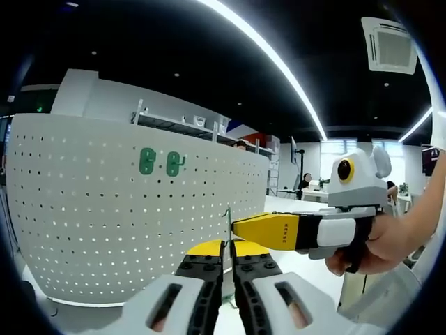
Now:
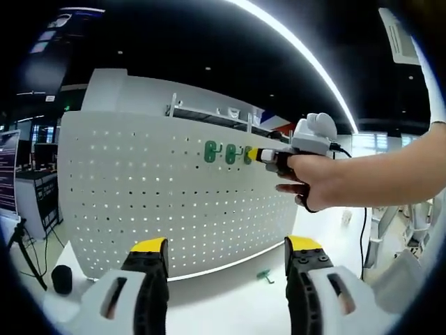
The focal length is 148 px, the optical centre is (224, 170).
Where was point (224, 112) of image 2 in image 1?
[190, 120]
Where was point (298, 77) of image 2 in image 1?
[268, 86]
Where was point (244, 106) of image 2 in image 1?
[210, 114]
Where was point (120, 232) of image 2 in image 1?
[62, 251]
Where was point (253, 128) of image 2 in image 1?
[218, 137]
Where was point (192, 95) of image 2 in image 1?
[159, 102]
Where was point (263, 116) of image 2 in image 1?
[229, 125]
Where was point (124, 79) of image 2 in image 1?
[94, 82]
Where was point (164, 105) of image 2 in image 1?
[130, 111]
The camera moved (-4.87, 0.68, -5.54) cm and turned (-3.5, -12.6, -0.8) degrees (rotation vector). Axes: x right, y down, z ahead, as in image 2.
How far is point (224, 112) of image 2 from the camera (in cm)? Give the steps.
In image 1: (190, 120)
Lens distortion: small
With the camera's turn undone = (190, 120) rotated by (3.5, 12.6, 0.8) degrees = (224, 111)
Shift in y = 111 - 112 = -1 px, too small to triangulate
Estimated depth ≈ 303.2 cm
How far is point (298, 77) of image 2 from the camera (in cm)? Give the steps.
In image 1: (268, 86)
Lens distortion: too large to triangulate
Estimated depth ≈ 225.2 cm
